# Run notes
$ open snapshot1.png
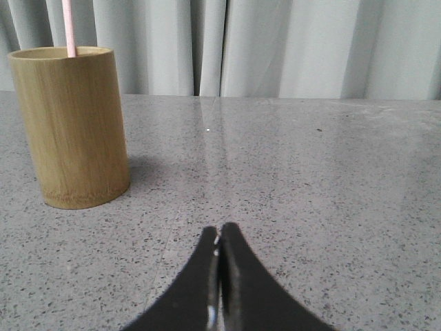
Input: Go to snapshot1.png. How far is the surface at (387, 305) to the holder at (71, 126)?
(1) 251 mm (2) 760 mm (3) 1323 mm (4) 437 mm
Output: 1
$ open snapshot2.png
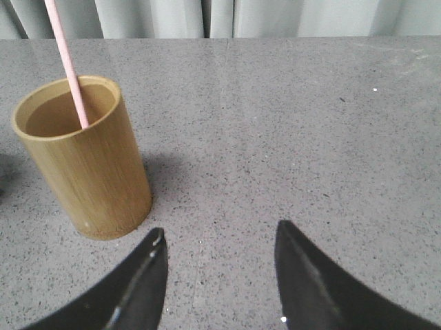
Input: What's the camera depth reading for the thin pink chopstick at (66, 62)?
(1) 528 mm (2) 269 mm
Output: 2
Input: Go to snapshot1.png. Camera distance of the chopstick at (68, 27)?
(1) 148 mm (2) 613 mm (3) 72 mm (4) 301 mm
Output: 4
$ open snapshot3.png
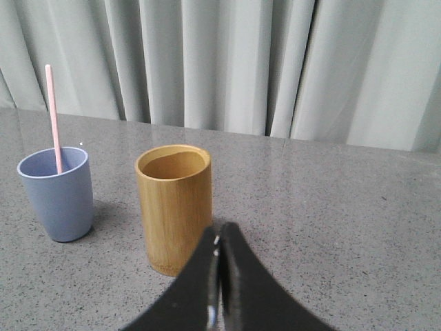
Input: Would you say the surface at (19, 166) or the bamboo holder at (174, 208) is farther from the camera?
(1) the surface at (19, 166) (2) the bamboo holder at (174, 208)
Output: 1
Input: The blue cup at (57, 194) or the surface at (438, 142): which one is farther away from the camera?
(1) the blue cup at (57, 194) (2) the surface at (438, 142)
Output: 2
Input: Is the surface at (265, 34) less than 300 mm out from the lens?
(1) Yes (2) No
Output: 2
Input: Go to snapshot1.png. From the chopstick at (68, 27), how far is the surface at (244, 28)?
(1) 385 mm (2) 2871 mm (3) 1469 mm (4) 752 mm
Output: 1
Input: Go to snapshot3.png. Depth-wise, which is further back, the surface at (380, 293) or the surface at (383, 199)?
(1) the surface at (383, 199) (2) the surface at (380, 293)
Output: 1
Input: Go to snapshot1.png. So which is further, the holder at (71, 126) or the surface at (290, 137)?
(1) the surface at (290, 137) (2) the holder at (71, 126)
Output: 1
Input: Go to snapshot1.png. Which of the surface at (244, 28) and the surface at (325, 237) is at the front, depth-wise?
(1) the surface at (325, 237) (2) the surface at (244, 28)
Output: 1
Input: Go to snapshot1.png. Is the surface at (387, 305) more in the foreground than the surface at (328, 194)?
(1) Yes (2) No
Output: 1
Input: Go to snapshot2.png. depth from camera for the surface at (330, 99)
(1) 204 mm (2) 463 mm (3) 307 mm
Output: 2
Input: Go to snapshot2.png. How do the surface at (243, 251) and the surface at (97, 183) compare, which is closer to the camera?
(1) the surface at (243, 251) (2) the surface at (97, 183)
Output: 2
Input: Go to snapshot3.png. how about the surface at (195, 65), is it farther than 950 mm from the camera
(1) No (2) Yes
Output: 1
